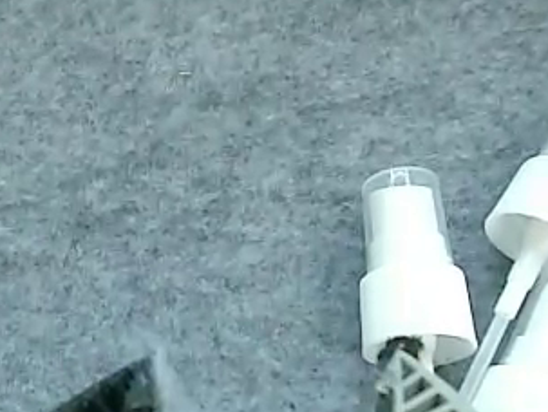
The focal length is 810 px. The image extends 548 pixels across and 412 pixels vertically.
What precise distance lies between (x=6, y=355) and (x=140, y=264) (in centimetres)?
3.9

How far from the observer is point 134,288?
0.193 m

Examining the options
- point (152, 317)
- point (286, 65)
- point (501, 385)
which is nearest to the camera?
point (501, 385)

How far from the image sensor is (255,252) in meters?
0.195

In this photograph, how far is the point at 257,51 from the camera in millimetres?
218

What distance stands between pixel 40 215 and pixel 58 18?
60 mm

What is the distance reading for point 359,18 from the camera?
220 mm

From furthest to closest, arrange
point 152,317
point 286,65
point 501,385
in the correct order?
point 286,65 → point 152,317 → point 501,385

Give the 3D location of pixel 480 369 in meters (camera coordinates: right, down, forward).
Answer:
(0.042, 0.034, 0.174)

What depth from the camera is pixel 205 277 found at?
0.193 m

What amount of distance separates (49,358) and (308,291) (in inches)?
2.48

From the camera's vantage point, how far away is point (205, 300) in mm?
191

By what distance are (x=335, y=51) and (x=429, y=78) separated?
25 millimetres

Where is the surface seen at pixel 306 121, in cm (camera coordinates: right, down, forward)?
(0.8, -2.1, 20.9)

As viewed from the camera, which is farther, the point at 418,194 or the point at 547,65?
the point at 547,65

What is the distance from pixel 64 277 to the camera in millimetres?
196

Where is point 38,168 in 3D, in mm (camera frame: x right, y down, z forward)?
(-61, -10, 209)

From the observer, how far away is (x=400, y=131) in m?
0.206

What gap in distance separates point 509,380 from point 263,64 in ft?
0.328

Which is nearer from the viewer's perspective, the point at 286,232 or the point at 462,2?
the point at 286,232

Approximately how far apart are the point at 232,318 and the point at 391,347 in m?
0.038

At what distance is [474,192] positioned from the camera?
19.8 cm

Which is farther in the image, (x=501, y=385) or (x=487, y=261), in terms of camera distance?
(x=487, y=261)
